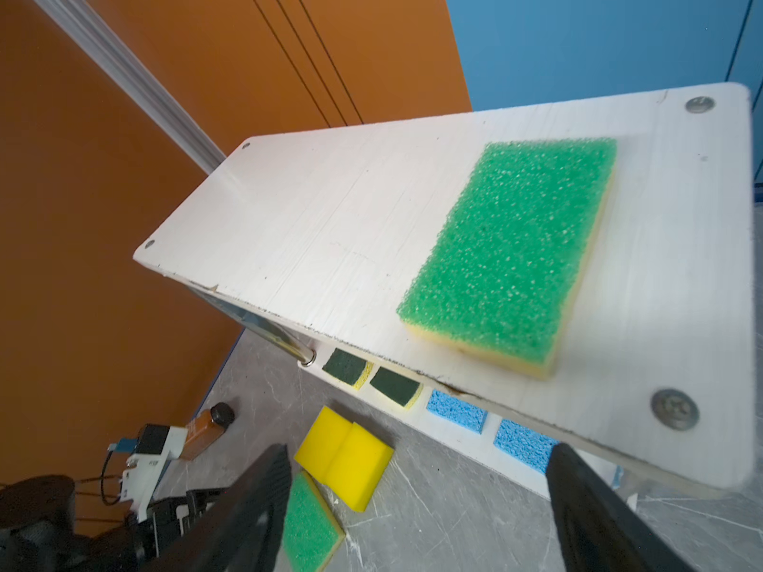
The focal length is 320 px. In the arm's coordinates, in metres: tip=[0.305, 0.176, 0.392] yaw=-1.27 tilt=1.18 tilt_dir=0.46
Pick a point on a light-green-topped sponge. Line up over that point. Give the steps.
Light-green-topped sponge: pixel (489, 296)
Spot straight below the gripper: (542, 531)
Gap right in the picture ≈ 0.026 m, ignoring height (the point only appears left of the landing spot because of the viewpoint)
Gap up in the picture ≈ 0.056 m
Picture right, in the arm's axes = (cos(yaw), sin(yaw)) = (cos(-1.27), sin(-1.27)) = (0.296, -0.955)
Picture up, in the arm's axes = (-sin(yaw), cos(yaw)) = (0.955, 0.296)
Move = gap right × picture right + gap up × picture up = 0.026 × (0.296, -0.955) + 0.056 × (0.955, 0.296) = (0.061, -0.008) m
Goal = tip + move = (0.305, 0.176) + (0.061, -0.008) = (0.366, 0.168) m
Length of the move = √(0.061² + (-0.008)²) = 0.062 m
Already lined up (within 0.02 m)? 0.062 ≥ 0.02, so no
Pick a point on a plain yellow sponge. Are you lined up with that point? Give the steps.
Plain yellow sponge: pixel (362, 459)
Spot straight below the gripper: (542, 531)
Gap right in the picture ≈ -0.229 m
Gap up in the picture ≈ 0.083 m
Picture right, in the arm's axes = (cos(yaw), sin(yaw)) = (cos(-1.27), sin(-1.27)) = (0.296, -0.955)
Picture up, in the arm's axes = (-sin(yaw), cos(yaw)) = (0.955, 0.296)
Move = gap right × picture right + gap up × picture up = -0.229 × (0.296, -0.955) + 0.083 × (0.955, 0.296) = (0.011, 0.243) m
Goal = tip + move = (0.305, 0.176) + (0.011, 0.243) = (0.316, 0.419) m
Length of the move = √(0.011² + 0.243²) = 0.243 m
Lined up (within 0.02 m)? 0.243 ≥ 0.02, so no
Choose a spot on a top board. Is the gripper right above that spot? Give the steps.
Top board: pixel (304, 231)
Spot straight below the gripper: (542, 531)
Gap right in the picture ≈ -0.109 m
Gap up in the picture ≈ 0.166 m
Picture right, in the arm's axes = (cos(yaw), sin(yaw)) = (cos(-1.27), sin(-1.27)) = (0.296, -0.955)
Picture up, in the arm's axes = (-sin(yaw), cos(yaw)) = (0.955, 0.296)
Move = gap right × picture right + gap up × picture up = -0.109 × (0.296, -0.955) + 0.166 × (0.955, 0.296) = (0.126, 0.153) m
Goal = tip + move = (0.305, 0.176) + (0.126, 0.153) = (0.431, 0.329) m
Length of the move = √(0.126² + 0.153²) = 0.198 m
Lined up (within 0.02 m)? 0.198 ≥ 0.02, so no
